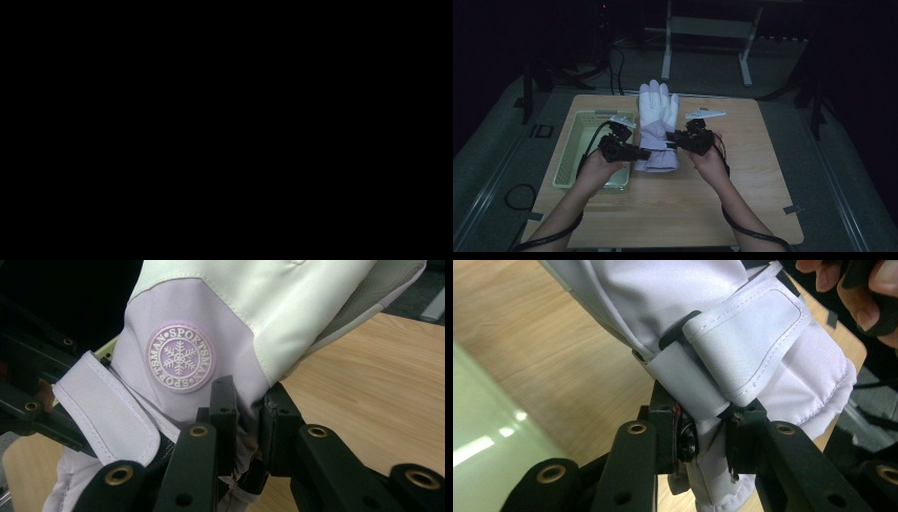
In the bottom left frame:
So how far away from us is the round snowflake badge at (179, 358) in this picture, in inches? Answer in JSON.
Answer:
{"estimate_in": 3.7}
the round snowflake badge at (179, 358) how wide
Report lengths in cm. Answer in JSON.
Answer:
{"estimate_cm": 2.8}
